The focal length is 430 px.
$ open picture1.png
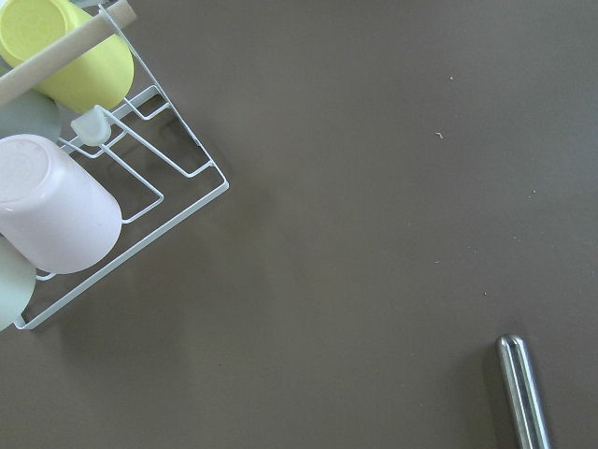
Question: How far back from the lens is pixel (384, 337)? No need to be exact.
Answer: 38 cm

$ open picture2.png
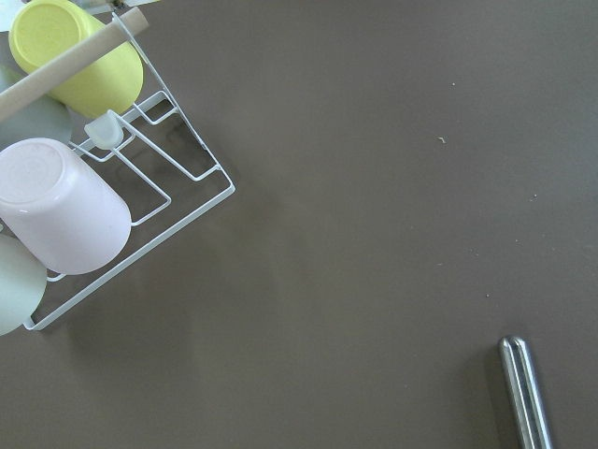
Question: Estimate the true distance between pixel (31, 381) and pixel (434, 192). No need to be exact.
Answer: 41 cm

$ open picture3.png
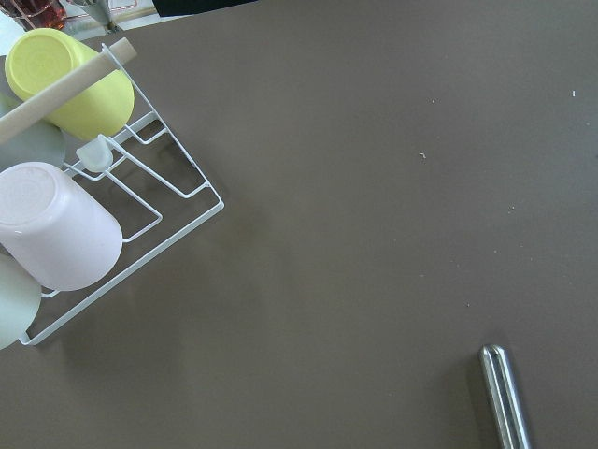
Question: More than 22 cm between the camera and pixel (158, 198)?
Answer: yes

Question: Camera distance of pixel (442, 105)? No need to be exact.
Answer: 46 cm

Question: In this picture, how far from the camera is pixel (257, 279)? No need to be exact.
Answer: 42 cm

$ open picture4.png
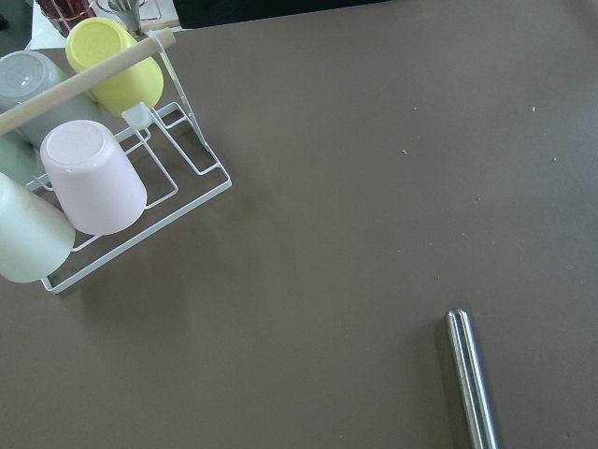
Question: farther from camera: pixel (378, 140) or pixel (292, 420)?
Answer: pixel (378, 140)

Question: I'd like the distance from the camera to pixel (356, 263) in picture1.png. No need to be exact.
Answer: 40 cm

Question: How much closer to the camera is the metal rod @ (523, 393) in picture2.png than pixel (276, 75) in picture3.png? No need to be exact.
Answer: 13 cm

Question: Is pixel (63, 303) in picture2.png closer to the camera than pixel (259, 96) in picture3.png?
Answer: yes

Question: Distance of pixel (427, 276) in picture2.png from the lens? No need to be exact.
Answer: 40 cm

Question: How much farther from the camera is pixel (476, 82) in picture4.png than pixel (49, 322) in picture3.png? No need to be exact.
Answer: 14 cm

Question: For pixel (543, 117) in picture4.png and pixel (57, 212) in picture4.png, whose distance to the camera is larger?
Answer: pixel (543, 117) in picture4.png

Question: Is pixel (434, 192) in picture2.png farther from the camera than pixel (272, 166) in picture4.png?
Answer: no

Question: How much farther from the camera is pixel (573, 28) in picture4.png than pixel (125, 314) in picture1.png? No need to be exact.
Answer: 19 cm

